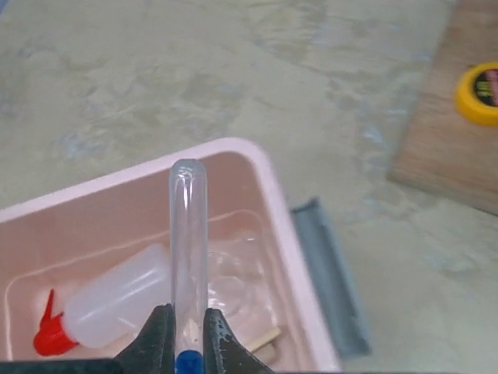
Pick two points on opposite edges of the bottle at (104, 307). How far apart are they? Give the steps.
Physical span ~ 5.4 cm
Edges: (92, 281), (118, 336)
Apparent span = sqrt((118 - 92)**2 + (336 - 281)**2) = 61 px
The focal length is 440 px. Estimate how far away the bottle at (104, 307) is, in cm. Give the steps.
Depth = focal length * physical span / apparent span = 440 * 5.4 / 61 = 39.0 cm
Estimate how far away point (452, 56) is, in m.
0.431
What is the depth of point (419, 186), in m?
0.402
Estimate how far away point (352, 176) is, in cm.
42.6
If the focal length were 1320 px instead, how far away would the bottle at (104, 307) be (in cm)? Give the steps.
Depth = focal length * physical span / apparent span = 1320 * 5.4 / 61 = 116.9 cm
